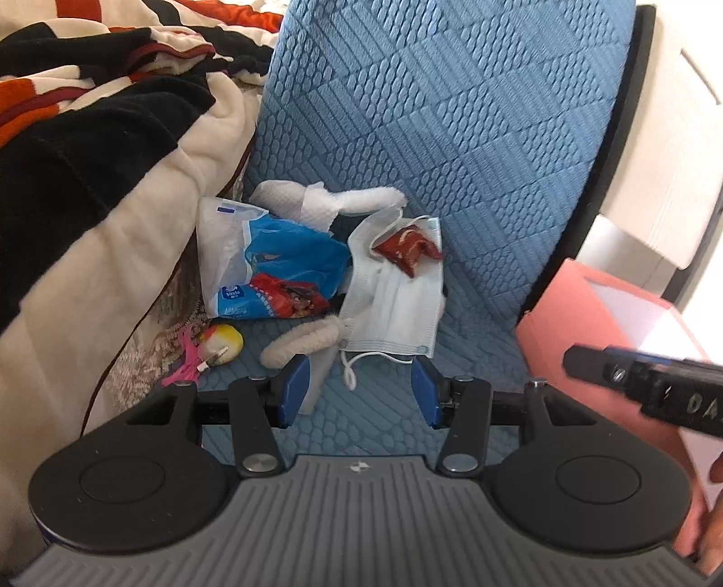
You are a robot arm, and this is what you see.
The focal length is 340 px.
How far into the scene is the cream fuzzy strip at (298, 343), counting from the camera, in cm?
The cream fuzzy strip at (298, 343) has a depth from the camera of 25.2 cm.
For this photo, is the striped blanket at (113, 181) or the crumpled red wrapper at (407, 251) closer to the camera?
Looking at the striped blanket at (113, 181) and the crumpled red wrapper at (407, 251), the camera sits closer to the striped blanket.
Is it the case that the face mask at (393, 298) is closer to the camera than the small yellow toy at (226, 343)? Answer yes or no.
no
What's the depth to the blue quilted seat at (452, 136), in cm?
The blue quilted seat at (452, 136) sits 30.0 cm from the camera.
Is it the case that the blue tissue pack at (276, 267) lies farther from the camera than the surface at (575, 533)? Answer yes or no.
yes
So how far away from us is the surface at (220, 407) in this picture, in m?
The distance from the camera to the surface at (220, 407) is 0.088 m.
